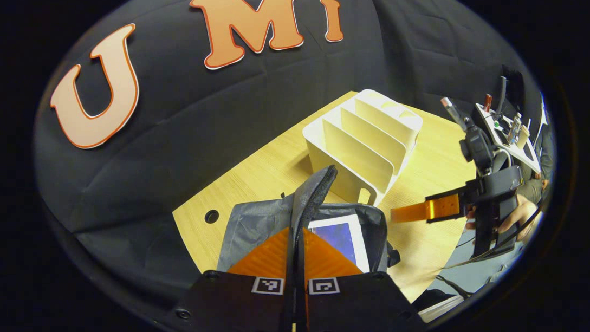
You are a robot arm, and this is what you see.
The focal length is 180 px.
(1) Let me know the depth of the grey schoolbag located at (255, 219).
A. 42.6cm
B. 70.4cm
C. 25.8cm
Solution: A.
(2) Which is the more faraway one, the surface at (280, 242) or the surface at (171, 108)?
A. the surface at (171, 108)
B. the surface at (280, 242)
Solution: A.
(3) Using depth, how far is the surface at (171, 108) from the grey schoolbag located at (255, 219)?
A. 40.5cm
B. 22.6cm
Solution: A.
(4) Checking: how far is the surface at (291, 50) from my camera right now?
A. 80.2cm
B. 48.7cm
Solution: B.
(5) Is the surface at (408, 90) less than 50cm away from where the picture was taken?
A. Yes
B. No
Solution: B.
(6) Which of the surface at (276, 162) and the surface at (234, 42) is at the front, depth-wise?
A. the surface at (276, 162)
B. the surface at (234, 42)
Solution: B.
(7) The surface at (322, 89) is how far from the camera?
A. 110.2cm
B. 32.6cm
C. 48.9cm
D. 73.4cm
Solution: D.
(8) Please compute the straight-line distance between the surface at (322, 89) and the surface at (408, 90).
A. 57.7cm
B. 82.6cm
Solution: B.
